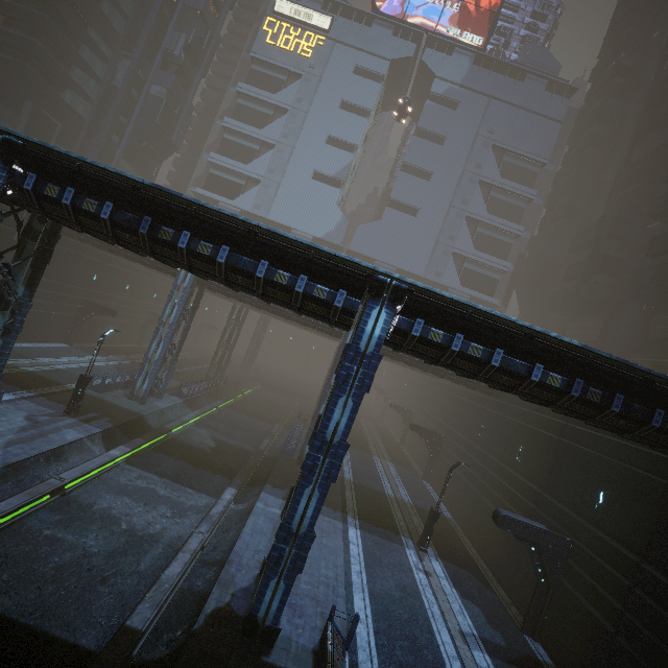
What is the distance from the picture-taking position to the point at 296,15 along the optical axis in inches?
2062

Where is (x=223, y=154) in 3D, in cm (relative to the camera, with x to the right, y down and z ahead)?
(-1732, -2815, 5253)

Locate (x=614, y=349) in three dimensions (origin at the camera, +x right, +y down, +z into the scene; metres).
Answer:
(30.63, 1.65, 36.50)

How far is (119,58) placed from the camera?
44.4m

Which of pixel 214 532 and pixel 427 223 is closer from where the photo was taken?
pixel 214 532

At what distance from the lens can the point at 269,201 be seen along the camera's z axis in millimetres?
51656

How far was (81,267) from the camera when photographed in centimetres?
3262

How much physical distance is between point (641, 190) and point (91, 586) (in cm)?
5987

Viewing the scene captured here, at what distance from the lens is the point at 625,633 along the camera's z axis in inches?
480

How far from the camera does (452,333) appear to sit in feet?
35.8

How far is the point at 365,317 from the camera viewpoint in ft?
35.0

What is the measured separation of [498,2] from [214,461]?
75873 millimetres

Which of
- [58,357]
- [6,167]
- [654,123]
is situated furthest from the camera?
[654,123]

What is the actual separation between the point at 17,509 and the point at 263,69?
63.3m

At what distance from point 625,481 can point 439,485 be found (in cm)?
1892

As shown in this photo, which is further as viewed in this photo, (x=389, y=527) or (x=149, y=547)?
(x=389, y=527)

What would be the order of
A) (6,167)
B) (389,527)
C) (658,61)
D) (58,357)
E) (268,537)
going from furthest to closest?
(658,61)
(58,357)
(389,527)
(268,537)
(6,167)

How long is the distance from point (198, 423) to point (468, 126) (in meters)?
56.4

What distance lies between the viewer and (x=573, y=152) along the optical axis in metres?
55.0

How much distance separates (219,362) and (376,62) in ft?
170

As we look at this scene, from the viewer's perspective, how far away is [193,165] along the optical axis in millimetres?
66500

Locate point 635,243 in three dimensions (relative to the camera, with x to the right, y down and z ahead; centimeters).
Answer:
(3479, -1043, 3859)

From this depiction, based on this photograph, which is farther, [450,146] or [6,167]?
[450,146]
